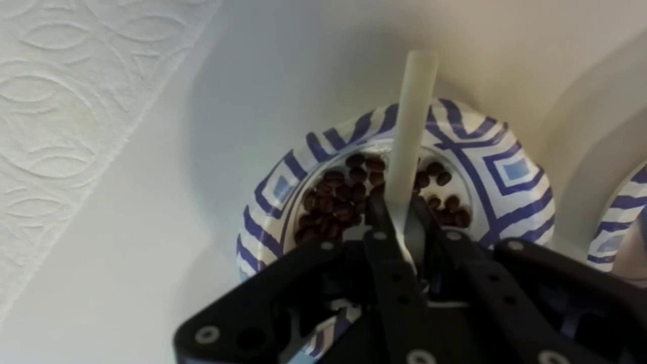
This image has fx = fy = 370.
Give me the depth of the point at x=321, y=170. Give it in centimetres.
About 18.2 centimetres from the camera.
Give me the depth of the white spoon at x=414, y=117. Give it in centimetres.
About 14.2 centimetres from the camera.
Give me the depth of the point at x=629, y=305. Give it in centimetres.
About 9.4 centimetres from the camera.
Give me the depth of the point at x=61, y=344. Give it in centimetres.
About 21.4 centimetres from the camera.
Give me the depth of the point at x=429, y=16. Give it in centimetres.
About 16.0 centimetres from the camera.
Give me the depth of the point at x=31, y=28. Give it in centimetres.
About 14.4 centimetres from the camera.
